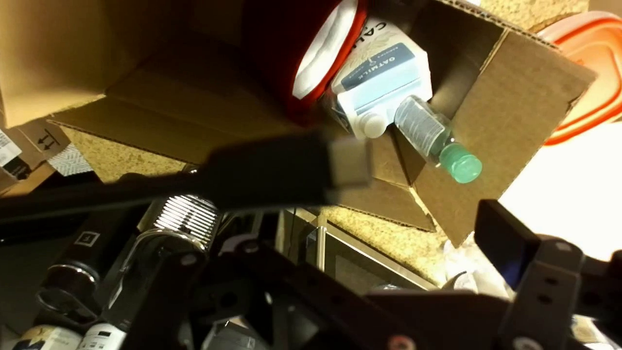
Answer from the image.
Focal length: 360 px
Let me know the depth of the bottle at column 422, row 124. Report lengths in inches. 12.5 inches.
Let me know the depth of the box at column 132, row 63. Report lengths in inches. 14.2 inches.
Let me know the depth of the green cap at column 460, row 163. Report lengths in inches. 10.7 inches.
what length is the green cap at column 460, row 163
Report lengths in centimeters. 3.3 centimeters.
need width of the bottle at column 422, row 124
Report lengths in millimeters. 32 millimeters.
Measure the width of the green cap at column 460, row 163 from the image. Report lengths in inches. 0.8 inches.
